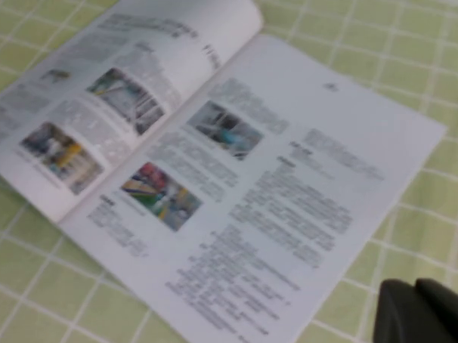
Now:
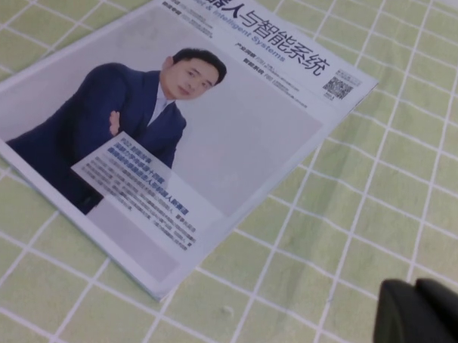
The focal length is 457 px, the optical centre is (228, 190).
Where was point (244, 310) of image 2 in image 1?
out of view
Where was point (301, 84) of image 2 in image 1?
[365, 146]
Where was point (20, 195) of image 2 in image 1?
[116, 302]
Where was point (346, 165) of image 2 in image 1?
[419, 232]
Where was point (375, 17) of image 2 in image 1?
[442, 51]
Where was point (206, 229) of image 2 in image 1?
[281, 320]
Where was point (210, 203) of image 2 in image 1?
[282, 292]
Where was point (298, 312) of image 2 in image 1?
out of view
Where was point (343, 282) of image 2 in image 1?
out of view
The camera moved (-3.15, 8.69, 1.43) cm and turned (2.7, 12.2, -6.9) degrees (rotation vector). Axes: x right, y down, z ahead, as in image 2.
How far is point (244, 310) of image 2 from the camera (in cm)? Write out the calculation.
Same point in image 1: out of view, so can't triangulate
Depth: about 30.5 cm
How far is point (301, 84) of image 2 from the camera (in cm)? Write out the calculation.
Same point in image 1: (365, 146)
Lens distortion: small
Corrected for the turn = (365, 146) rotated by (-2.7, -12.2, 6.9) degrees = (267, 179)
Shift in y = 179 - 84 = 95 px
Pixels from centre = 179 - 190 = -11 px
Depth = (focal length * move down - pixels from centre * move ahead) / shift = (457 * 8.69 - (-11) * 1.43) / 95 = (3971.33 - (-15.73)) / 95 = 3987.06 / 95 = 42.0 cm
